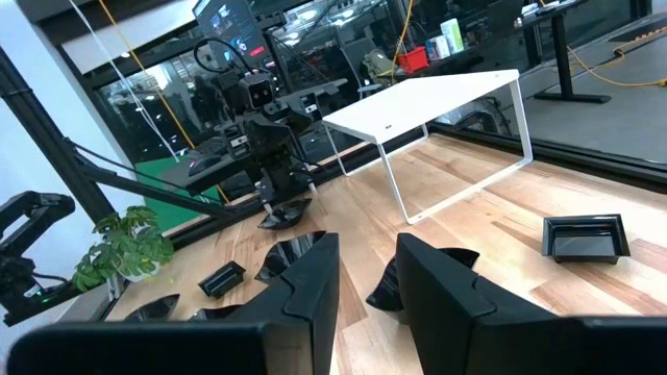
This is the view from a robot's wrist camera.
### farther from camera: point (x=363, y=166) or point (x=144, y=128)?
point (x=144, y=128)

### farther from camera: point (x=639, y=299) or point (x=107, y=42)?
point (x=107, y=42)

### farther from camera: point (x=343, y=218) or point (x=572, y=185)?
point (x=343, y=218)

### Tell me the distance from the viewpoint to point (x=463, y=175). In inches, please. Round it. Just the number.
21

